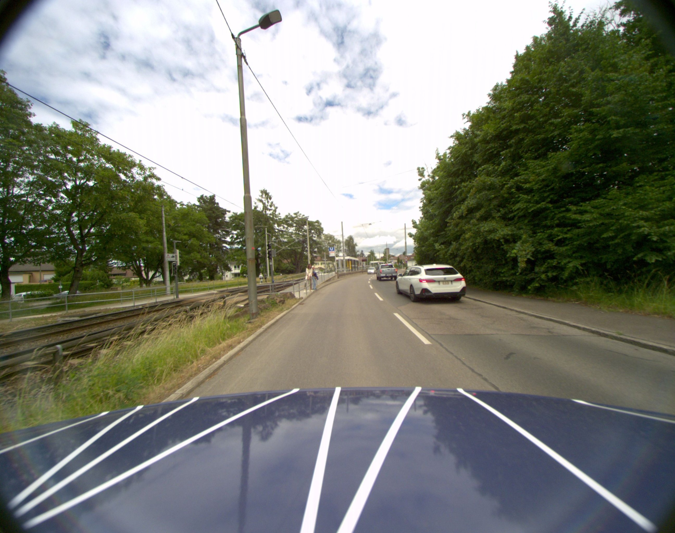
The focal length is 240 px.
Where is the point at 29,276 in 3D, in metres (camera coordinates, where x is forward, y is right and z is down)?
(52.30, -68.28, 1.66)

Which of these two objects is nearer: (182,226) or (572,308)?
(572,308)

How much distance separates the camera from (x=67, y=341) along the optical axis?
7.49 m

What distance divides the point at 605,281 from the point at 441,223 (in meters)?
8.62

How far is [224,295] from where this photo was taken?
19005 mm

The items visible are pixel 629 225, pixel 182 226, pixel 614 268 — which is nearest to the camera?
pixel 629 225

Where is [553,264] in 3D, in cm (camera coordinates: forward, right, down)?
(806, 730, -16)

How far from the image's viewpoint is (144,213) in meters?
20.0

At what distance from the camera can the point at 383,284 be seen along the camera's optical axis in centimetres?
2107

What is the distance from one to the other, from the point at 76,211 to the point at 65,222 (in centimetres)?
322

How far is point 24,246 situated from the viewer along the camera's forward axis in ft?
48.6

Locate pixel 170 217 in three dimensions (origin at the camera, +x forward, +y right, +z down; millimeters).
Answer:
(27895, -19783, -6124)

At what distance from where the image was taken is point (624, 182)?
718 centimetres

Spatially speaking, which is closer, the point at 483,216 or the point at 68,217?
the point at 483,216

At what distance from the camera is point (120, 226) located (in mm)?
17889

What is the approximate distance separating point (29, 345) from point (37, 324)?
15.5 feet

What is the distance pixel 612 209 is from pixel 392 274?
17222 mm

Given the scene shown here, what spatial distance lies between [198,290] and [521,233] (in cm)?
2656

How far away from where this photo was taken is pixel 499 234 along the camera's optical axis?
31.0 ft

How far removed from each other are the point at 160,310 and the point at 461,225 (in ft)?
55.5

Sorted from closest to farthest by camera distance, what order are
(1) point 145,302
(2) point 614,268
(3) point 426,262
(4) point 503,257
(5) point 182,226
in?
(2) point 614,268 → (4) point 503,257 → (1) point 145,302 → (3) point 426,262 → (5) point 182,226

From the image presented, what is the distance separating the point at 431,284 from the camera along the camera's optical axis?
809cm

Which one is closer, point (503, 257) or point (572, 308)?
point (572, 308)
